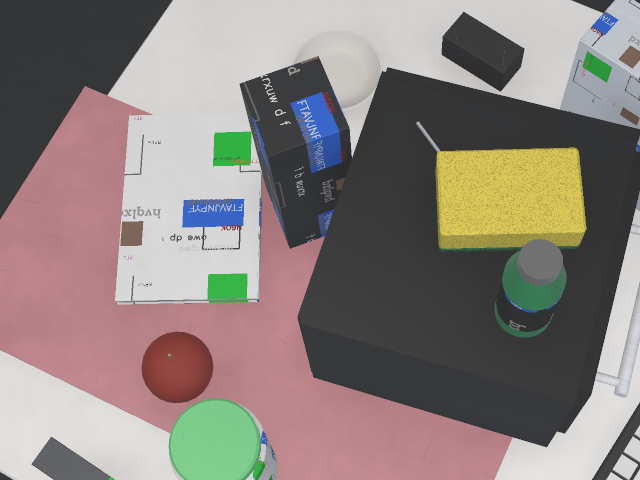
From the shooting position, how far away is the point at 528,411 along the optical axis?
888mm

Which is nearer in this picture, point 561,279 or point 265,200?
point 561,279

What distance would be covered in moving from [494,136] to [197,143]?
1.077ft

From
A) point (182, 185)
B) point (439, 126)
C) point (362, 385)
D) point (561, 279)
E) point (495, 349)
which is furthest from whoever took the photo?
point (182, 185)

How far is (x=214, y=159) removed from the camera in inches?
43.10

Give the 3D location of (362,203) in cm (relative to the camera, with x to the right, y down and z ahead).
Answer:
(3.5, -3.0, 90.0)

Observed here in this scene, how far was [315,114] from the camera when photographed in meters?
0.89

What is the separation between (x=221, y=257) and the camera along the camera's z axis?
1054 mm

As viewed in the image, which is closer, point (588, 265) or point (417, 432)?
point (588, 265)

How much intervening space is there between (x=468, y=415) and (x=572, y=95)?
301 millimetres

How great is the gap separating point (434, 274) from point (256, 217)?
0.830ft

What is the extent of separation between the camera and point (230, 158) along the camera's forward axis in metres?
1.09

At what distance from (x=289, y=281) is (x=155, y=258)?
13.2cm

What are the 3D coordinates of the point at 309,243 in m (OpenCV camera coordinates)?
(-0.010, 0.003, 1.066)

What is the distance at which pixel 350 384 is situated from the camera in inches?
39.15

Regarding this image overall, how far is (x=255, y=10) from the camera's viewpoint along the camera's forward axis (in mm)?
1176

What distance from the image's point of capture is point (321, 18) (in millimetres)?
1167
